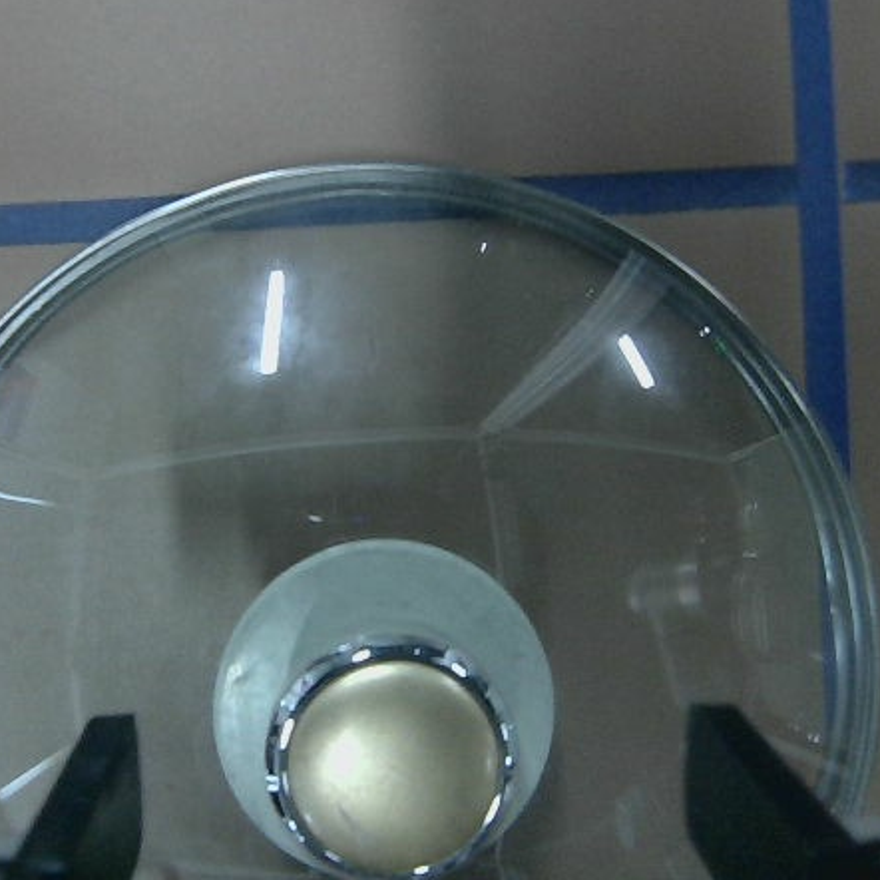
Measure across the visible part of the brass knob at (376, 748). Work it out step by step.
Physical size ≈ 3.7 cm
Edges: (317, 692), (473, 841)
Apparent size = √((473 − 317)² + (841 − 692)²) = 216 px
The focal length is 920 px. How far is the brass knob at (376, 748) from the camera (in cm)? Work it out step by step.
Depth = focal length × physical size / apparent size = 920 × 3.7 / 216 = 15.8 cm
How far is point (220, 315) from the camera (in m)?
0.220
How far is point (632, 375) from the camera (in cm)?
22.3
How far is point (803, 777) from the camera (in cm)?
22.6
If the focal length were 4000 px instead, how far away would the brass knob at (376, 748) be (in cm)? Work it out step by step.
Depth = focal length × physical size / apparent size = 4000 × 3.7 / 216 = 68.5 cm
